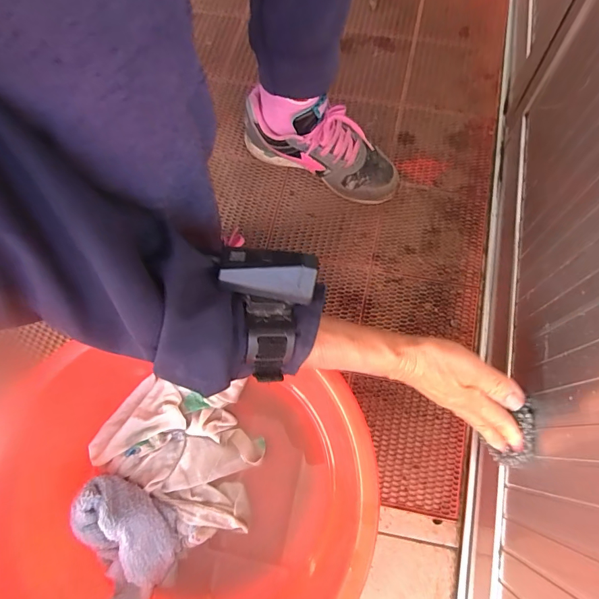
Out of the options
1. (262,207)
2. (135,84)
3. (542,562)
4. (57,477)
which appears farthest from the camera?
(262,207)

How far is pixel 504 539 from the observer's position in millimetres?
345

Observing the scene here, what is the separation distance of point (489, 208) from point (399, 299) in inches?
7.82

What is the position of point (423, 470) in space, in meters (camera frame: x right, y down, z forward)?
(0.151, 0.207, 0.445)

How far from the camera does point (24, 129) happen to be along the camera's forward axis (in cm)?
16.4

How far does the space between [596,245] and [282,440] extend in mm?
368

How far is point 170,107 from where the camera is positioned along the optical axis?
0.197 m

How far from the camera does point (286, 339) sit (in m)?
0.290

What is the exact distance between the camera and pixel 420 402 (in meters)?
0.472

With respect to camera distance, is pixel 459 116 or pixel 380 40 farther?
pixel 380 40

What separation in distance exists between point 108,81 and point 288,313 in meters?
0.179

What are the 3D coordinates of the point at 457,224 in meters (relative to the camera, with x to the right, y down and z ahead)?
(0.232, -0.108, 0.557)

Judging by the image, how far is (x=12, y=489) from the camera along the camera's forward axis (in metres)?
0.389

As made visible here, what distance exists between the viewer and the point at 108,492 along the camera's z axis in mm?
414

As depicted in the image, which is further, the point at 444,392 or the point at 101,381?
the point at 101,381

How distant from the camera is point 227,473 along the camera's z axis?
44.2 centimetres

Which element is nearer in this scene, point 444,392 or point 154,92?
point 154,92

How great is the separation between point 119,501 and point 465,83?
0.771 m

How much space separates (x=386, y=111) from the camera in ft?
2.084

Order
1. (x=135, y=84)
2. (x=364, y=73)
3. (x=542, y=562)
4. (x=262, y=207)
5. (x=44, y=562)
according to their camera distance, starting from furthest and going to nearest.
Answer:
(x=364, y=73) → (x=262, y=207) → (x=44, y=562) → (x=542, y=562) → (x=135, y=84)

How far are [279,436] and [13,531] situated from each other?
0.264 metres

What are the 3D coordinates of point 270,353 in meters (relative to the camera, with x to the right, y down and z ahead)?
(-0.021, 0.041, 0.289)

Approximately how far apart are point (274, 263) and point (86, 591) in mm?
406
